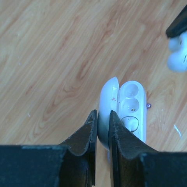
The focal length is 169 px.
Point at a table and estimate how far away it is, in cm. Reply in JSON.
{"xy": [15, 78], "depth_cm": 38.7}
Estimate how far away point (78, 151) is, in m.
0.069
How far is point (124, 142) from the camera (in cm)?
8.3
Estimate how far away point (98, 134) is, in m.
0.134
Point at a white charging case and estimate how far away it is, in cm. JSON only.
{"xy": [130, 109], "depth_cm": 14.9}
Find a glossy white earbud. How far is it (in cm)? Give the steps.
Pixel: (180, 58)
Endpoints: (180, 34), (180, 72)
Size in the image = 72 - 34 = 38 px
Real size ≈ 2.5 cm
Depth = focal length · real size / size in the image = 169 · 2.5 / 38 = 11.1 cm
